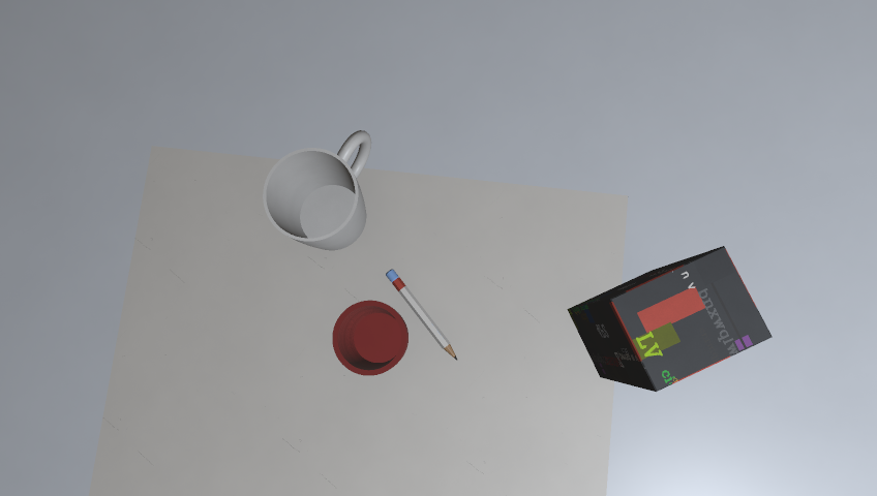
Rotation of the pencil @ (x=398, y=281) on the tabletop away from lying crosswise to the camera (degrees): 52
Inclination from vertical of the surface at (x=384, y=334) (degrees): 90
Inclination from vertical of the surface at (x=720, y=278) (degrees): 90
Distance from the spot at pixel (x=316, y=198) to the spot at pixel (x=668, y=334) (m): 0.32
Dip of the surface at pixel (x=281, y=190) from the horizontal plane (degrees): 87
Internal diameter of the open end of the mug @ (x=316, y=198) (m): 0.07
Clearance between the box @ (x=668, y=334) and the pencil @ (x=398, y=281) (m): 0.10
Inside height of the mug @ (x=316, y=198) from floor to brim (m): 0.09
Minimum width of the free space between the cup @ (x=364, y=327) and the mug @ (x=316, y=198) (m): 0.05
